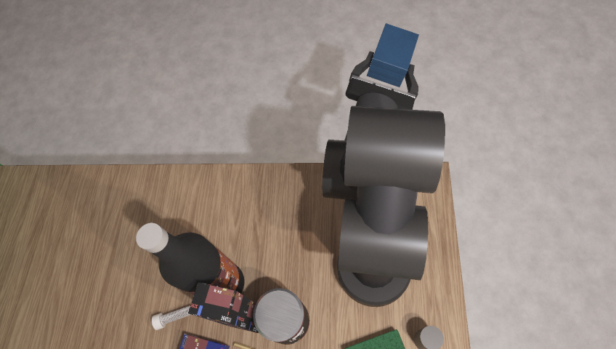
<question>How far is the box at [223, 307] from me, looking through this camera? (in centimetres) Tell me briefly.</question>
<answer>Close to 51.8cm.</answer>
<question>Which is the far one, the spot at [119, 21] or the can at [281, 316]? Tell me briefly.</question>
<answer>Looks like the spot at [119, 21].</answer>
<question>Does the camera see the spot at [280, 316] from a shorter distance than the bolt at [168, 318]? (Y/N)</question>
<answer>Y</answer>
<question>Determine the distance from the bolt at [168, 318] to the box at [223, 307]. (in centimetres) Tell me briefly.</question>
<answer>Roughly 23.6cm in a straight line.</answer>
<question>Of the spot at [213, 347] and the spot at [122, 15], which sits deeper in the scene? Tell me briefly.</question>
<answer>Farther: the spot at [122, 15]</answer>
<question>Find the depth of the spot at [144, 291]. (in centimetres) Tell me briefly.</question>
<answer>74.1cm or so.</answer>
